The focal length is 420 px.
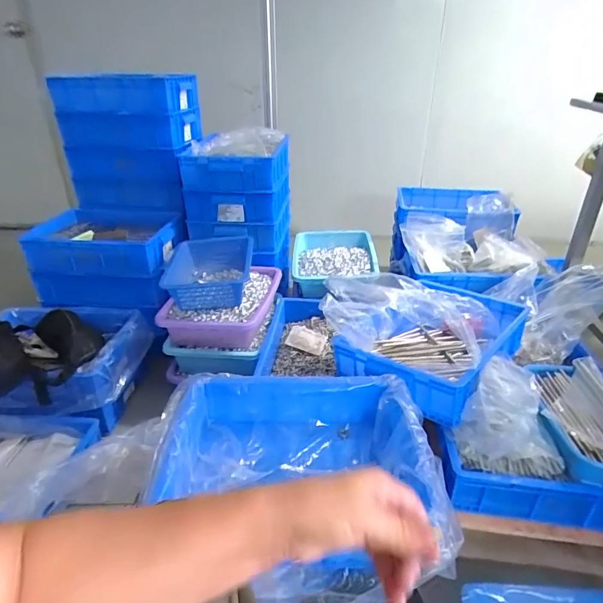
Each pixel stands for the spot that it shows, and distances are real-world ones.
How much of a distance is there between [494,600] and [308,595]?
0.356 m

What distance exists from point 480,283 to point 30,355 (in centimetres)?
127.9

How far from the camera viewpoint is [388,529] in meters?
0.302

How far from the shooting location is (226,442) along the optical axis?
803 millimetres

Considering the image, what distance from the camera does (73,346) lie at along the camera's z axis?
1055 mm

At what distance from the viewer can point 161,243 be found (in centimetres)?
134.3

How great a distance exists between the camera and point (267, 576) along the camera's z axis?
0.594 m

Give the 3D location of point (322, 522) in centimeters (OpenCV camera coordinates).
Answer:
(1.5, 15.6, 29.7)

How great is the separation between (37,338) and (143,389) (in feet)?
1.137

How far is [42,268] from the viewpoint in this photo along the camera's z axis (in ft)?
4.146

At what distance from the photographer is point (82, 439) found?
1.018 meters

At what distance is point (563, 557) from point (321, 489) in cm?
81.6

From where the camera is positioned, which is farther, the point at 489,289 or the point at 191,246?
the point at 191,246

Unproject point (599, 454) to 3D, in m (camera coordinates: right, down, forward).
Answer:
(0.530, 0.272, 0.748)

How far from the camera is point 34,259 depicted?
127.0 cm

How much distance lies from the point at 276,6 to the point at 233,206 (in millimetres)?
735

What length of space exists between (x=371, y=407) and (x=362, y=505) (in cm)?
53.3

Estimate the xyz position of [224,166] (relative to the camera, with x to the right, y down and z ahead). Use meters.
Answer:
(-0.229, -0.401, 1.252)

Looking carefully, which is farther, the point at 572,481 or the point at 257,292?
the point at 257,292

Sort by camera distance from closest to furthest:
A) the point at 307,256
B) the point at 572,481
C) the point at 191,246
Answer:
the point at 572,481
the point at 191,246
the point at 307,256

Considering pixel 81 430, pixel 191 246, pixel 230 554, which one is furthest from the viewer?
pixel 191 246

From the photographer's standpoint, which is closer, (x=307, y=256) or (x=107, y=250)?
(x=107, y=250)

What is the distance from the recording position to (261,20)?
1.404 metres
